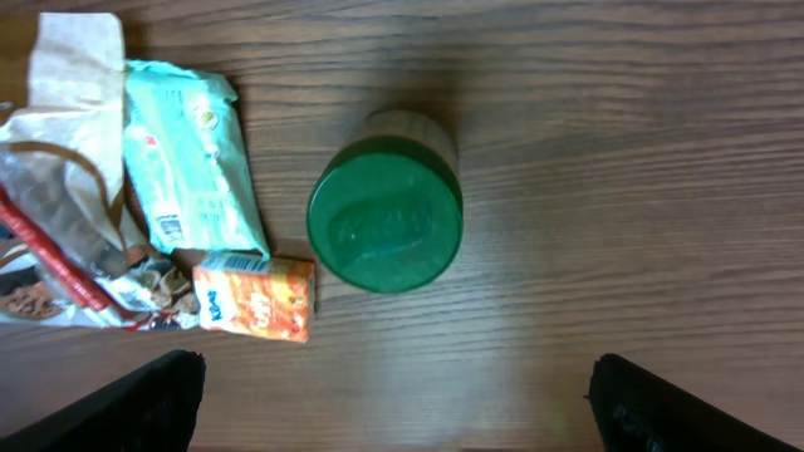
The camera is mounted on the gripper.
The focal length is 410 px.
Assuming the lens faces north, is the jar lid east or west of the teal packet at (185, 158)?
east
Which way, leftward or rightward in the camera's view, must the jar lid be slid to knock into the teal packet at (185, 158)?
leftward
